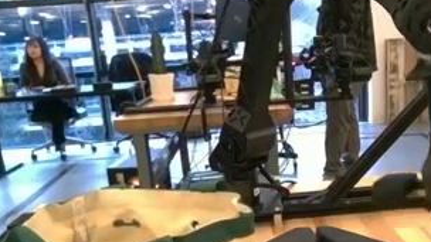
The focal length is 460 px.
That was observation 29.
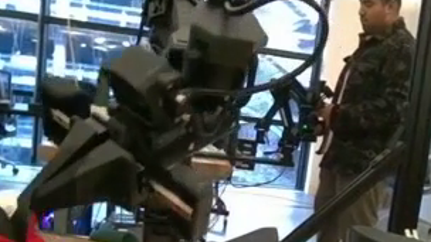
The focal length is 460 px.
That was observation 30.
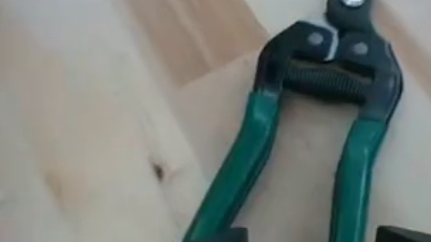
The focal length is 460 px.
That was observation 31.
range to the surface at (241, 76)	162mm
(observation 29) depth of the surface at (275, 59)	664mm
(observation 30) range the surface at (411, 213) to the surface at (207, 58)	470mm
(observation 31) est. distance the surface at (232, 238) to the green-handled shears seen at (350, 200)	47mm
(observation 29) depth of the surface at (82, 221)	450mm
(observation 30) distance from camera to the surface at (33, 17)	4459mm
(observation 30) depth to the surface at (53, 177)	346mm
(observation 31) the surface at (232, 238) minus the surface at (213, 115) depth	-63mm
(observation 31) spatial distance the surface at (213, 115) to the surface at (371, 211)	61mm
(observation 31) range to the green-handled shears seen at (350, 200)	126mm
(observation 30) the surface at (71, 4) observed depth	4480mm
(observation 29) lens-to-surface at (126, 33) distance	4563mm
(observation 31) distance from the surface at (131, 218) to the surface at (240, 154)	40mm
